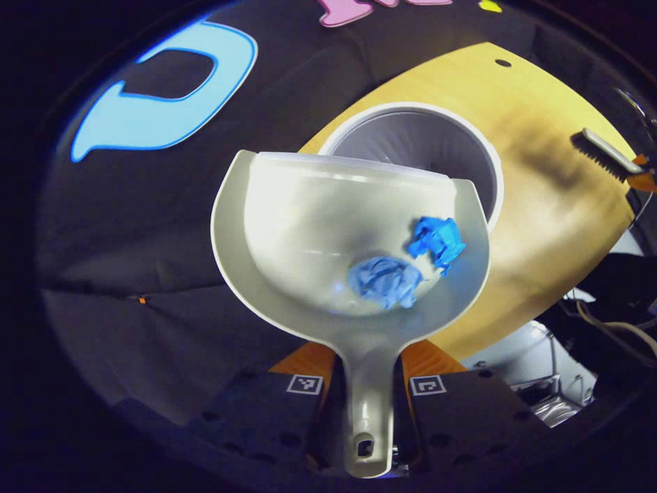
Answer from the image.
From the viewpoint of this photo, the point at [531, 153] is 24.3 centimeters away.
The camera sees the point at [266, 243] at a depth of 15.4 centimeters.
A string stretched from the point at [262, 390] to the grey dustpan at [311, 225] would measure 12.2 centimeters.
